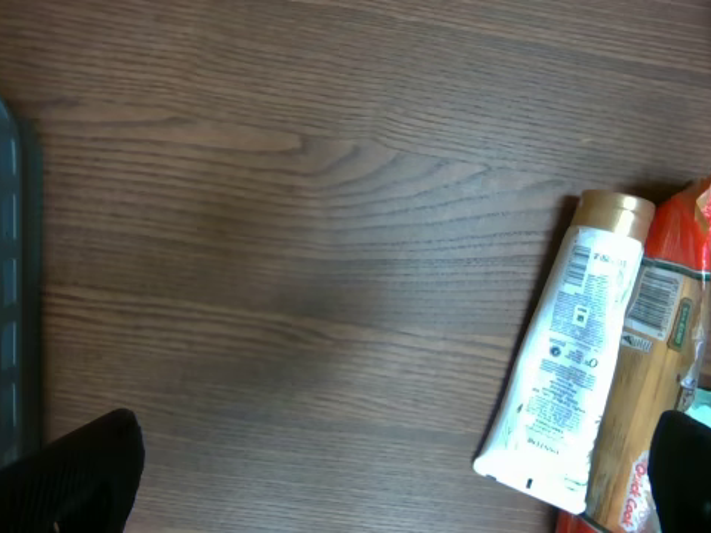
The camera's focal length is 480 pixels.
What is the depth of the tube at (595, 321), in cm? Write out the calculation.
Actual size ≈ 21.5 cm
Edges: (526, 494), (644, 200)
Size in the image = sqrt((644 - 526)^2 + (494 - 200)^2) = 317 px
Distance from the camera = focal length * actual size / size in the image = 480 * 21.5 / 317 = 32.6 cm
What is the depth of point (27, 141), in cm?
30.4
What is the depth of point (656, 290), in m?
0.31
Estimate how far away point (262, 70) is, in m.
0.32
